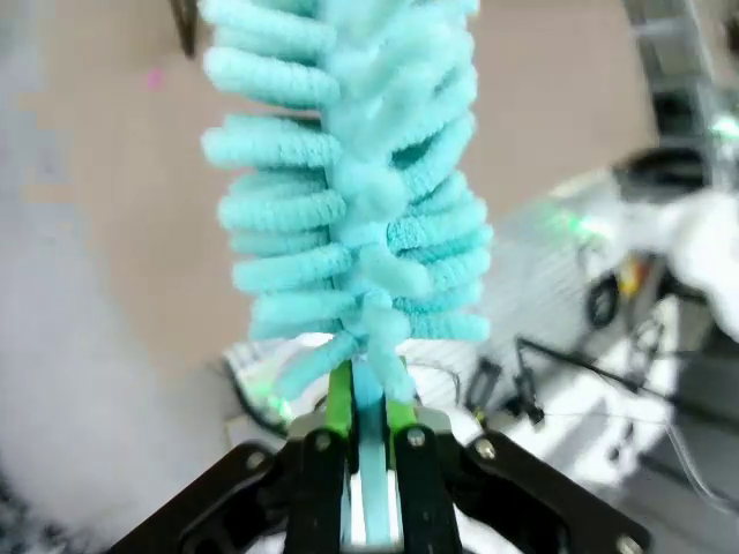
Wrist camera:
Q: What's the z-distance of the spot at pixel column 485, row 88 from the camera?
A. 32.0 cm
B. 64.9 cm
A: B.
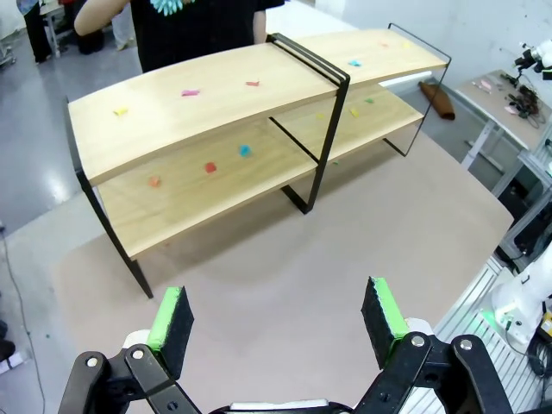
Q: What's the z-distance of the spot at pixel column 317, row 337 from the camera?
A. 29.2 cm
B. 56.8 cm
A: B.
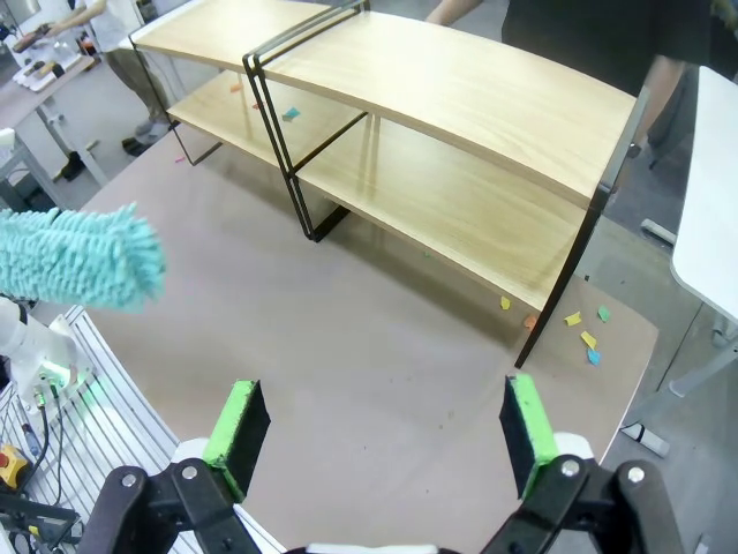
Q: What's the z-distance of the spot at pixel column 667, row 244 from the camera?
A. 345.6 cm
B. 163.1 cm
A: B.
